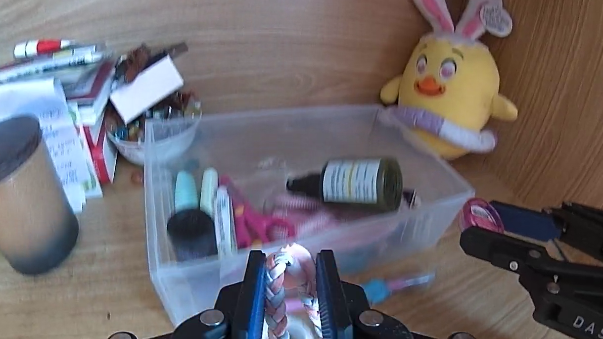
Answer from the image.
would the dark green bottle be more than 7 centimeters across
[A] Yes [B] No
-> [B]
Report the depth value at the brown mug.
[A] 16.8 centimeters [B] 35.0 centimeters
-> [A]
